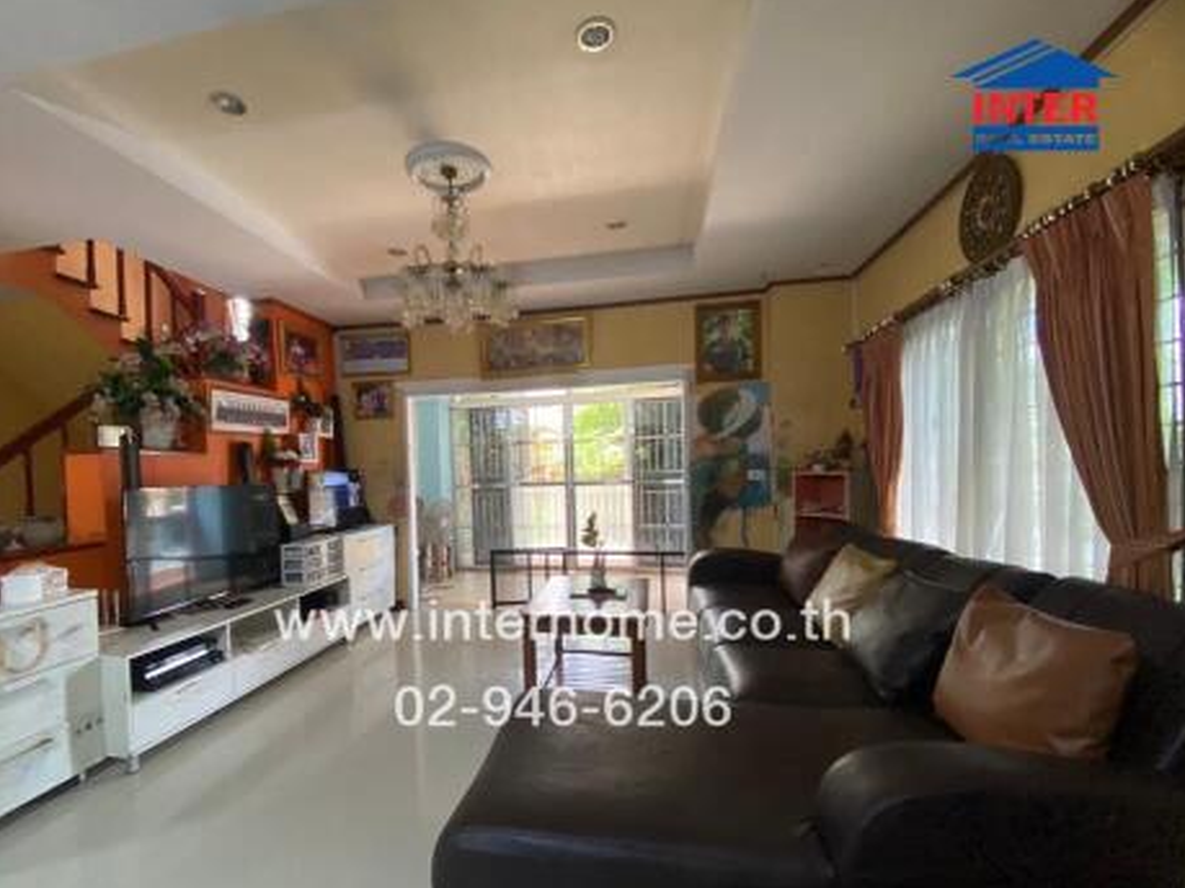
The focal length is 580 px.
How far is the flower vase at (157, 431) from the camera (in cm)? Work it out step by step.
Edge pixels: (158, 407), (158, 450)
Actual size ≈ 23.8 cm
Apparent size = 450 - 407 = 43 px
Depth = focal length · actual size / apparent size = 580 · 23.8 / 43 = 321.0 cm
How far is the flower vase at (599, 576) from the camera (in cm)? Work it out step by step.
Edge pixels: (592, 548), (600, 598)
Actual size ≈ 28.9 cm
Apparent size = √((600 - 592)² + (598 - 548)²) = 51 px
Depth = focal length · actual size / apparent size = 580 · 28.9 / 51 = 328.7 cm
